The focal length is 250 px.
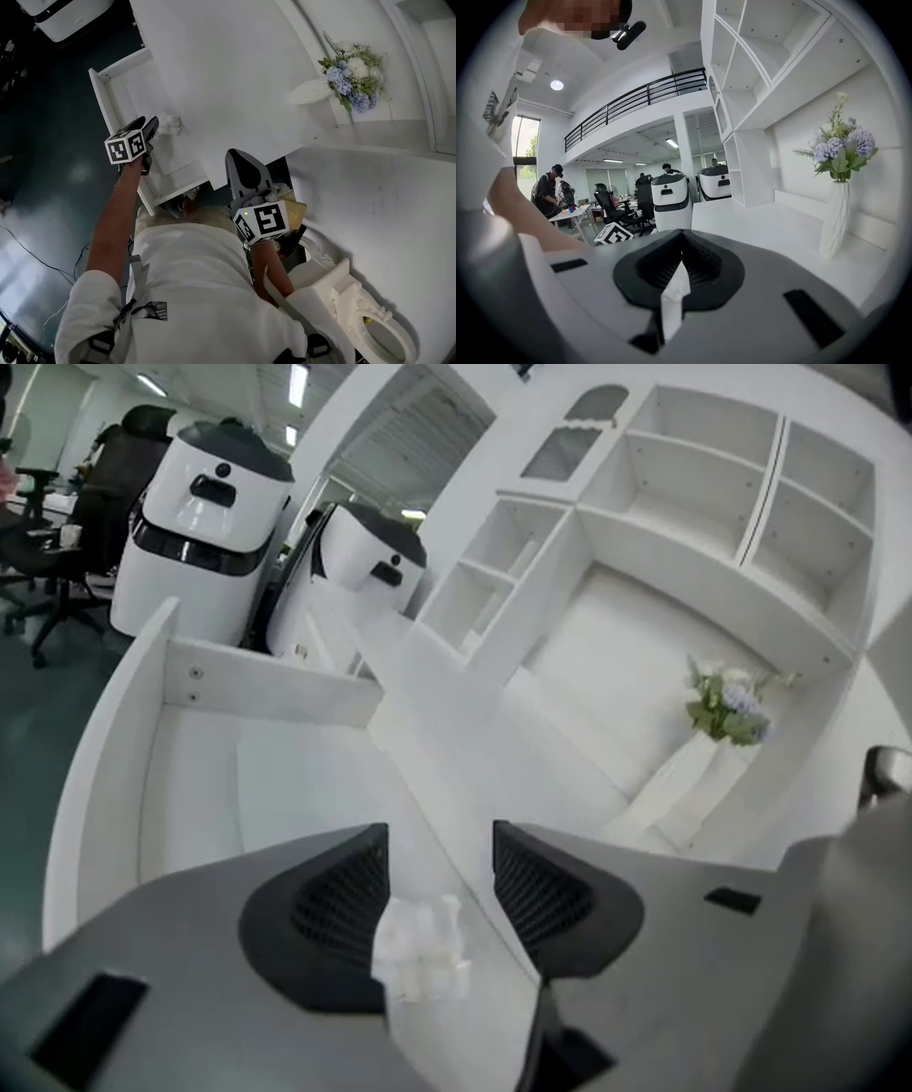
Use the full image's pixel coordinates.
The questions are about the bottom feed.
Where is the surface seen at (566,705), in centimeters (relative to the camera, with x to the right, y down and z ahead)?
(32.7, -6.3, 72.4)

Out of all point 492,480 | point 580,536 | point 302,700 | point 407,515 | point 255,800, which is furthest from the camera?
point 407,515

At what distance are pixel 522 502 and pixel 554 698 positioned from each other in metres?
0.591

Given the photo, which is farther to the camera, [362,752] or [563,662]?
[563,662]

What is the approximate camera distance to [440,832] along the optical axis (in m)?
0.293

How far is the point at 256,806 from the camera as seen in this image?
0.621 ft

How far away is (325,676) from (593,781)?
57.1 cm

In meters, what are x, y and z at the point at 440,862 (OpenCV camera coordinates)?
(-0.016, 0.148, 0.267)

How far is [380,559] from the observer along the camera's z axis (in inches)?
37.12

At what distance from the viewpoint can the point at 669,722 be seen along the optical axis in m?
0.586

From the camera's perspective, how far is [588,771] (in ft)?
1.913

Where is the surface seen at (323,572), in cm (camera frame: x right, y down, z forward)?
(-57.0, -66.3, 89.6)

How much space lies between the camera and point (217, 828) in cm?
15.2

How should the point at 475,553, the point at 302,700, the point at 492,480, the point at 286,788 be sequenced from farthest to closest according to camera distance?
the point at 492,480
the point at 475,553
the point at 302,700
the point at 286,788

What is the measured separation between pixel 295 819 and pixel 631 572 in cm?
93.1

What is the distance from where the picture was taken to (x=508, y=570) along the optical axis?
820mm

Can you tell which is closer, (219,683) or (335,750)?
(219,683)

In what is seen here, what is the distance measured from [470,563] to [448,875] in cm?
76.9

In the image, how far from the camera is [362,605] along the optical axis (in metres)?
0.556

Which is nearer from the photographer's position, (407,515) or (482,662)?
(482,662)

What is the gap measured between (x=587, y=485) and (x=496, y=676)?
58.9cm

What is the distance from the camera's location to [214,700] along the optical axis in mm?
217

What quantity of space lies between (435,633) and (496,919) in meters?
0.706
